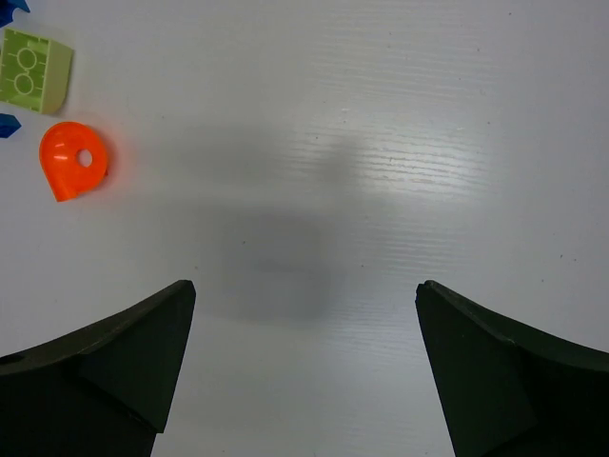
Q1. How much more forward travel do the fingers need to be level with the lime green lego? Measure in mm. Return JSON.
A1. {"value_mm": 158}

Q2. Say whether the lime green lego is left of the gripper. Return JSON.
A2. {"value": true}

